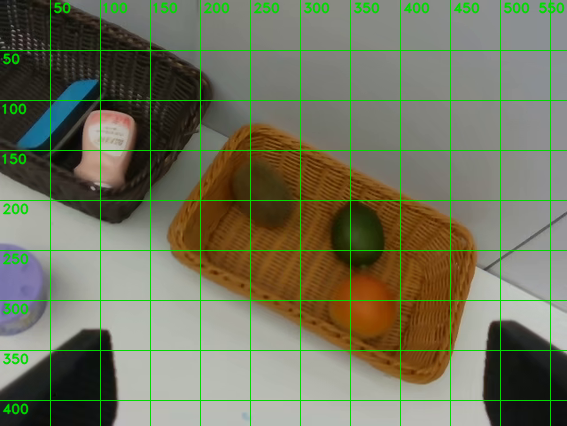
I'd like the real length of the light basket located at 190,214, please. 0.299 m
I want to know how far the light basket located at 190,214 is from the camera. 0.532 m
